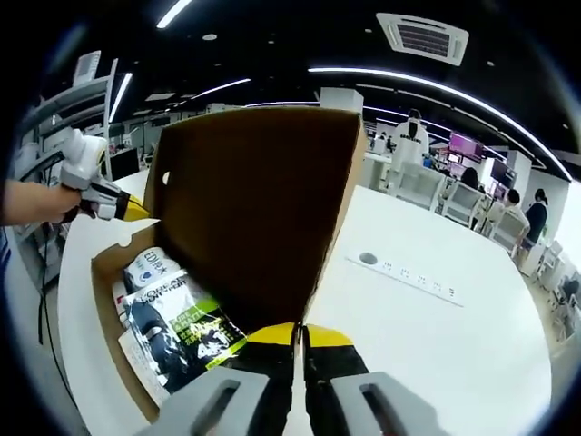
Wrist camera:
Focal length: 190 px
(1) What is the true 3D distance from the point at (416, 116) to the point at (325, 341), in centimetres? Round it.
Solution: 275 cm
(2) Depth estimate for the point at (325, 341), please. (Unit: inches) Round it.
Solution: 3 in
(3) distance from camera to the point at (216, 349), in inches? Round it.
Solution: 6 in
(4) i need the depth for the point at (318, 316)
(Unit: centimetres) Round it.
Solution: 26 cm
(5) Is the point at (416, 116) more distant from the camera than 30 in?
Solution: Yes
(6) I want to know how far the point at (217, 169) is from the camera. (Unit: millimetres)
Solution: 185 mm
